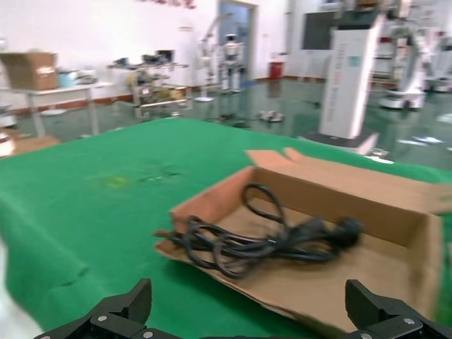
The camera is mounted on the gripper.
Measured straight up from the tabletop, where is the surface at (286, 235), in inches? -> It's 1.3in up.
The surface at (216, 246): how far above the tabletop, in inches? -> It's 2.0in up.
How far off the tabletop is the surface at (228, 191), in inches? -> It's 1.5in up.
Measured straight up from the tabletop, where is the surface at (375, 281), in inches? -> Its height is 0.0in.
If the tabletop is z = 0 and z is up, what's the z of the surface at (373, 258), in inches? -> Its height is 0.0in.
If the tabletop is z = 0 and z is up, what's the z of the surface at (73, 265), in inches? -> Its height is 1.3in.
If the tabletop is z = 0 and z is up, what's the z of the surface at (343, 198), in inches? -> Its height is 1.6in.
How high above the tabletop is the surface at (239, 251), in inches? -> Its height is 1.4in.
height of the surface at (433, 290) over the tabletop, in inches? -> Its height is 2.2in.
